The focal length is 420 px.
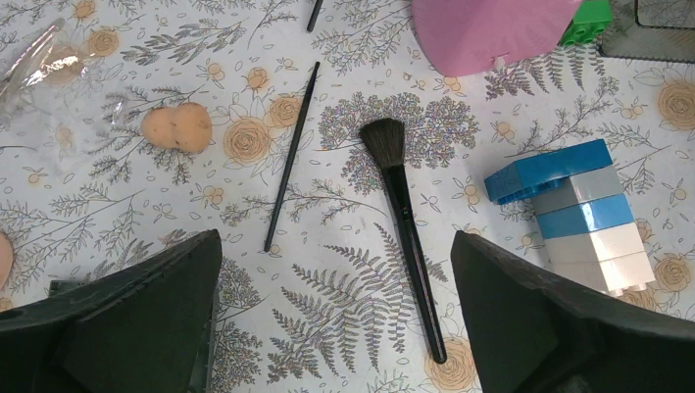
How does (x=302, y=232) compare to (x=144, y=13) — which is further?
(x=144, y=13)

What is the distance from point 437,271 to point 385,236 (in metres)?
0.05

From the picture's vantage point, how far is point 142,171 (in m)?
0.34

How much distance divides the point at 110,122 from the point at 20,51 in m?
0.11

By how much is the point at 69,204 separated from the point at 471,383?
1.138ft

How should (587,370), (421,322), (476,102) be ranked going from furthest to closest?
(476,102) > (421,322) > (587,370)

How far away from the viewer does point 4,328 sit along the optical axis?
0.06 meters

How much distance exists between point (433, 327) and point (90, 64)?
361mm

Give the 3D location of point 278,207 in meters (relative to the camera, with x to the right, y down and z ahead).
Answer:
(-0.055, 0.008, 0.335)

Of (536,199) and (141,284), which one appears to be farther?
(536,199)

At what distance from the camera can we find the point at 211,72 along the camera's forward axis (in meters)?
0.36

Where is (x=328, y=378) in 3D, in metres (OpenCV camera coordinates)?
(-0.014, 0.136, 0.315)

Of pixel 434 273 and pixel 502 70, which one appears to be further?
pixel 502 70

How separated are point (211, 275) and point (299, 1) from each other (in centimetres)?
30.4

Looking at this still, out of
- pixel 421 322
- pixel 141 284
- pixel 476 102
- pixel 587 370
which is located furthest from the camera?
pixel 476 102

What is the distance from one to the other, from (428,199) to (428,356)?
120 mm

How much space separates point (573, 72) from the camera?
360 millimetres

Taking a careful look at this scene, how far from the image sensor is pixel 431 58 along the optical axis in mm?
353

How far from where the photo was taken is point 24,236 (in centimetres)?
33.2

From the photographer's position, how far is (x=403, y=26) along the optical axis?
0.37 m

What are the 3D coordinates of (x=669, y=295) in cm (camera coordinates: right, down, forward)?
(24.8, 7.6, 32.8)

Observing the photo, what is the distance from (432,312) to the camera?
0.32 metres

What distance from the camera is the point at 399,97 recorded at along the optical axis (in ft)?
1.16
